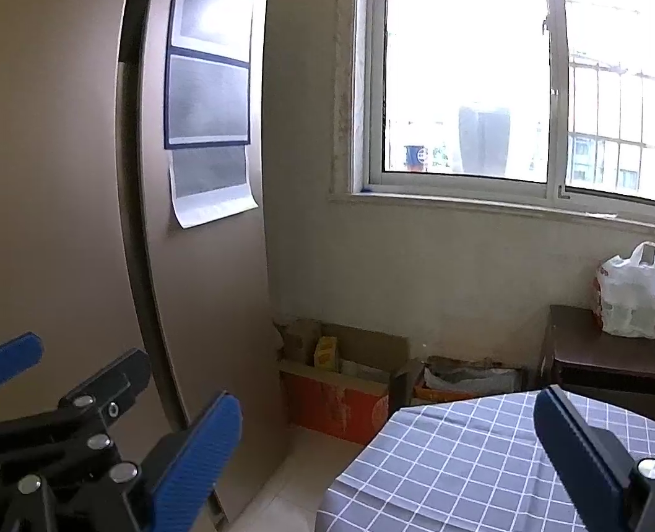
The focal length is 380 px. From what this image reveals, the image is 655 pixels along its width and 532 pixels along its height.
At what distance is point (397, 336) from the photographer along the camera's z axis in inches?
57.85

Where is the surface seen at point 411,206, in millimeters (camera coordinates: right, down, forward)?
(290, -211, 1304)

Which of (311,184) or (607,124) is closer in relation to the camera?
(607,124)

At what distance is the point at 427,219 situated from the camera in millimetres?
1287

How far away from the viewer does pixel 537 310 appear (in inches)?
45.91

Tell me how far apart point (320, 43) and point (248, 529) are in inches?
69.19

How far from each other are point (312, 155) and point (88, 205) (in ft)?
3.17

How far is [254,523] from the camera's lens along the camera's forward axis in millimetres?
1051

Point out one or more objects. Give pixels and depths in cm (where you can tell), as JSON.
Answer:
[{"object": "white bag", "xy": [639, 290], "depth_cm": 80.0}, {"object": "fridge", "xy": [51, 213]}]

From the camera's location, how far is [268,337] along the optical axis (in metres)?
1.22

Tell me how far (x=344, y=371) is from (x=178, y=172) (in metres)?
1.06

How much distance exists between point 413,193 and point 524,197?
41.1cm

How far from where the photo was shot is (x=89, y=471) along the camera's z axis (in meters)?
0.08

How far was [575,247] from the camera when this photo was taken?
105.1 cm

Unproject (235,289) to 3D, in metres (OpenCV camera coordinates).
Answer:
(-0.259, 0.064, 1.050)

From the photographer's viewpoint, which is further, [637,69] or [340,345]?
[340,345]

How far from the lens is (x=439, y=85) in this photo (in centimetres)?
130.0

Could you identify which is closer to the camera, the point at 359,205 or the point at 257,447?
the point at 257,447
